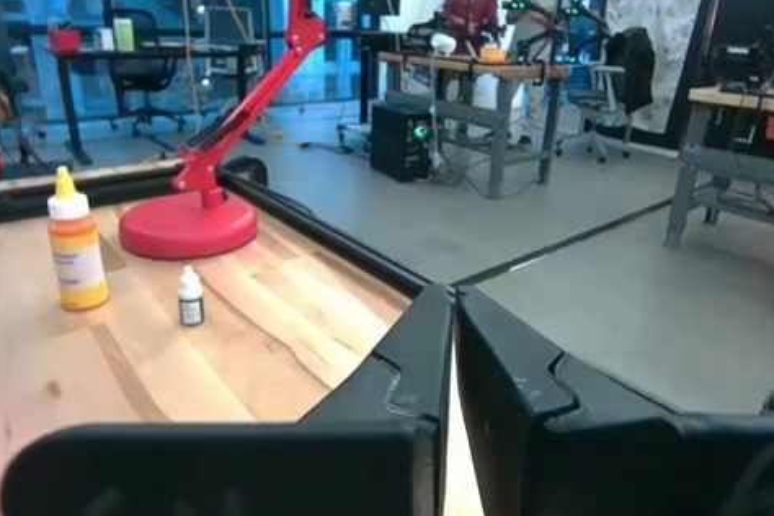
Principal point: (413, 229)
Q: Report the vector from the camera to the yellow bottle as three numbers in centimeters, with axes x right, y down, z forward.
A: (-27.2, -0.2, 42.7)
